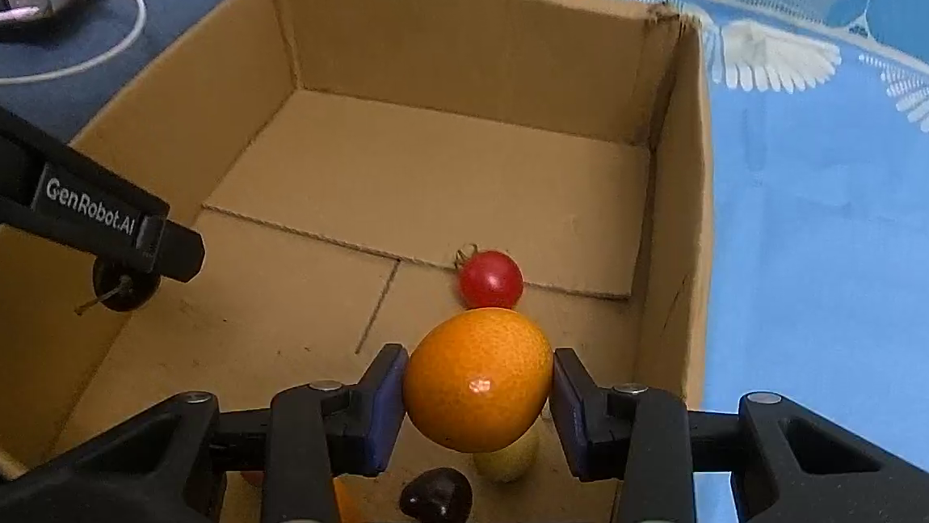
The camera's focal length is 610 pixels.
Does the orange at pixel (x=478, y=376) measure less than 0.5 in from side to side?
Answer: No.
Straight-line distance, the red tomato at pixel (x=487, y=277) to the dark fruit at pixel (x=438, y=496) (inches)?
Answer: 4 in.
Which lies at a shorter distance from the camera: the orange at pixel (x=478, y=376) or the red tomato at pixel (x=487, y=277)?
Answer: The orange.
